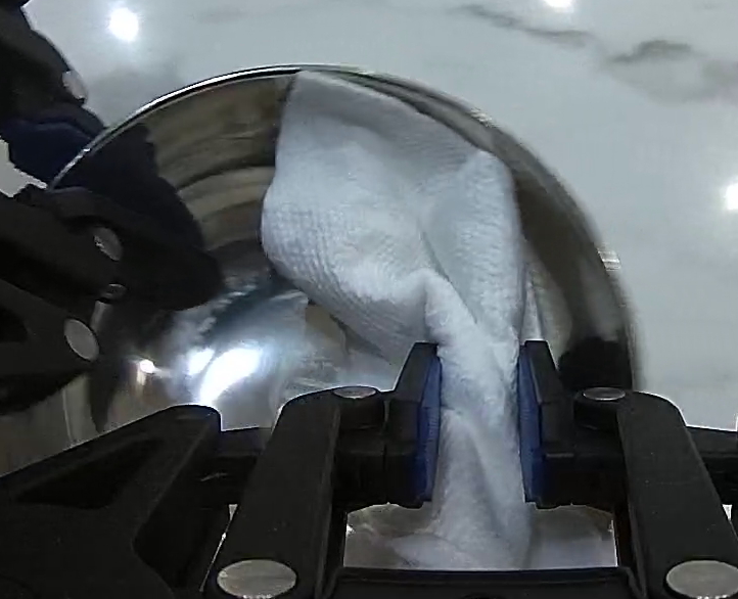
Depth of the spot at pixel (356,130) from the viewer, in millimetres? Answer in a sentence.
Measured from the camera, the spot at pixel (356,130) is 154 mm away.
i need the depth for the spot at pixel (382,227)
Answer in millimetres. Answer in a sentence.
Relative to the camera, the spot at pixel (382,227) sits at a depth of 148 mm.
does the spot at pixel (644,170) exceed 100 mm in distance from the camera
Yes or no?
yes
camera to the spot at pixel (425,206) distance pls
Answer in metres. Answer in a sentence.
Looking through the camera, the spot at pixel (425,206) is about 0.148 m away.
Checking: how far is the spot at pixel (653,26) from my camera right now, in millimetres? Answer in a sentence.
From where the picture was taken, the spot at pixel (653,26) is about 260 mm away.
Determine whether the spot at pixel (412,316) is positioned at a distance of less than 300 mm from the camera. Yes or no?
yes
